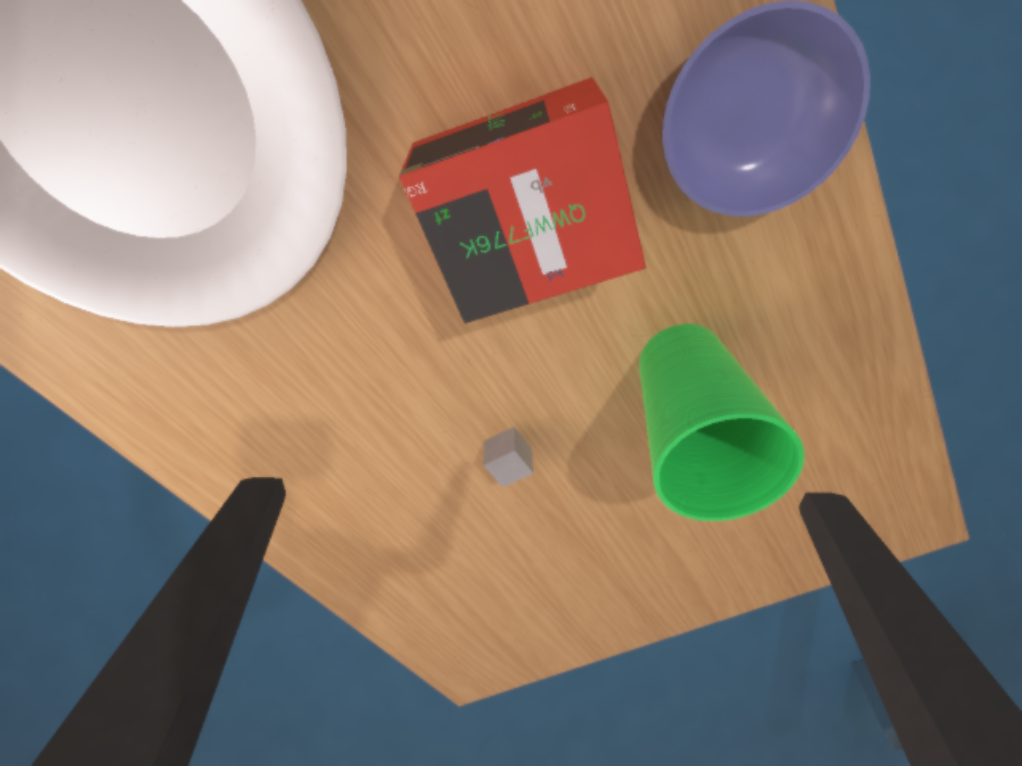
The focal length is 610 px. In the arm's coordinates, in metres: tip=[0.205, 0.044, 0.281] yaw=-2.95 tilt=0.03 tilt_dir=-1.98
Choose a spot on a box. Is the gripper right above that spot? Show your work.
Box: pixel (526, 201)
Where the gripper would land: (519, 175)
Offset right in the image ≈ 0.004 m
Offset up in the image ≈ -0.013 m
Image right, in the arm's axes = (cos(yaw), sin(yaw)) = (cos(-2.95), sin(-2.95)) = (-0.982, -0.190)
Image up, in the arm's axes = (-sin(yaw), cos(yaw)) = (0.190, -0.982)
Move = offset right × image right + offset up × image up = 0.004 × (-0.982, -0.190) + (-0.013) × (0.190, -0.982) = (-0.006, 0.012) m
New position = tip + move = (0.205, 0.044) + (-0.006, 0.012) = (0.199, 0.056) m
Length of the move = √((-0.006)² + 0.012²) = 0.013 m
Lined up (within 0.02 m)? 0.013 < 0.02, so yes
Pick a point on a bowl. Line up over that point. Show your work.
Bowl: pixel (767, 107)
Where the gripper would land: (519, 175)
Offset right in the image ≈ 0.135 m
Offset up in the image ≈ 0.023 m
Image right, in the arm's axes = (cos(yaw), sin(yaw)) = (cos(-2.95), sin(-2.95)) = (-0.982, -0.190)
Image up, in the arm's axes = (-sin(yaw), cos(yaw)) = (0.190, -0.982)
Move = offset right × image right + offset up × image up = 0.135 × (-0.982, -0.190) + 0.023 × (0.190, -0.982) = (-0.128, -0.048) m
New position = tip + move = (0.205, 0.044) + (-0.128, -0.048) = (0.077, -0.004) m
Length of the move = √((-0.128)² + (-0.048)²) = 0.137 m
Already lined up (within 0.02 m)? 0.137 ≥ 0.02, so no
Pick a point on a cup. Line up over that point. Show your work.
Cup: pixel (720, 452)
Where the gripper would land: (519, 175)
Offset right in the image ≈ 0.137 m
Offset up in the image ≈ -0.173 m
Image right, in the arm's axes = (cos(yaw), sin(yaw)) = (cos(-2.95), sin(-2.95)) = (-0.982, -0.190)
Image up, in the arm's axes = (-sin(yaw), cos(yaw)) = (0.190, -0.982)
Move = offset right × image right + offset up × image up = 0.137 × (-0.982, -0.190) + (-0.173) × (0.190, -0.982) = (-0.167, 0.144) m
New position = tip + move = (0.205, 0.044) + (-0.167, 0.144) = (0.038, 0.188) m
Length of the move = √((-0.167)² + 0.144²) = 0.221 m
Already lined up (within 0.02 m)? 0.221 ≥ 0.02, so no
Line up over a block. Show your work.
Block: pixel (508, 457)
Where the gripper would land: (519, 175)
Offset right in the image ≈ 0.001 m
Offset up in the image ≈ -0.215 m
Image right, in the arm's axes = (cos(yaw), sin(yaw)) = (cos(-2.95), sin(-2.95)) = (-0.982, -0.190)
Image up, in the arm's axes = (-sin(yaw), cos(yaw)) = (0.190, -0.982)
Move = offset right × image right + offset up × image up = 0.001 × (-0.982, -0.190) + (-0.215) × (0.190, -0.982) = (-0.042, 0.211) m
New position = tip + move = (0.205, 0.044) + (-0.042, 0.211) = (0.163, 0.255) m
Length of the move = √((-0.042)² + 0.211²) = 0.215 m
Already lined up (within 0.02 m)? 0.215 ≥ 0.02, so no
